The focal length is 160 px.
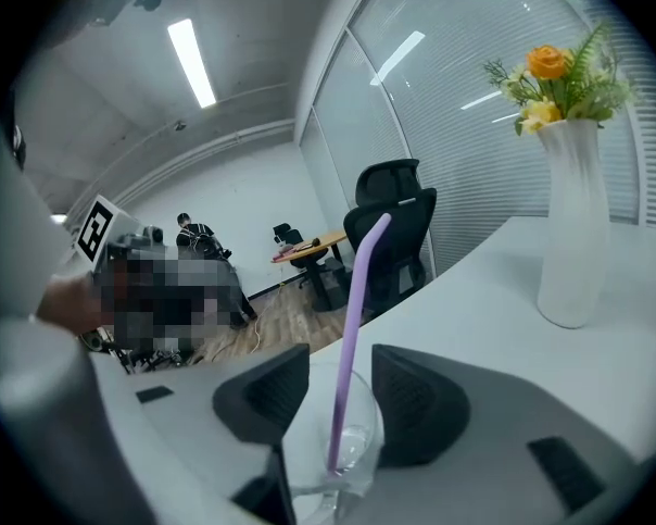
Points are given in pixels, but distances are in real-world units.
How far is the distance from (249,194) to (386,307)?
297.2 centimetres

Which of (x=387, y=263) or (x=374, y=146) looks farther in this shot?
(x=374, y=146)

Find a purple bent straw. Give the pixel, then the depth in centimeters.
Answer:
(353, 324), 10.7 centimeters

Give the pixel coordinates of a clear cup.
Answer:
[335,449]

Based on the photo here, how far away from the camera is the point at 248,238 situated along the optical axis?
2876mm

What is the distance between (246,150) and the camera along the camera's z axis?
2.561 metres

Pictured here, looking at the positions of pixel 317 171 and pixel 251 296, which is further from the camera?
pixel 251 296

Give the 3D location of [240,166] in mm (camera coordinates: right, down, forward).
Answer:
(-1631, -1759, 2602)

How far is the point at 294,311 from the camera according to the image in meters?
2.072

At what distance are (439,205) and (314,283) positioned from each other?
4.393 feet

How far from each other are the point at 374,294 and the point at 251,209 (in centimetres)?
277.9

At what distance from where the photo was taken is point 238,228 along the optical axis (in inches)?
110.49

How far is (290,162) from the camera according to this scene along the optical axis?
2773 millimetres

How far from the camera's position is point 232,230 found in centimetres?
278.9

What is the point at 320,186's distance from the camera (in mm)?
2530

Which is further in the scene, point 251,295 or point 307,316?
point 251,295

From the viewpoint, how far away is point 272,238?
2972mm

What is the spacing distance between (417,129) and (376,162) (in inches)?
18.36

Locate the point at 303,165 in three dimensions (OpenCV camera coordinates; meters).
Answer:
(-0.477, -1.826, 2.830)
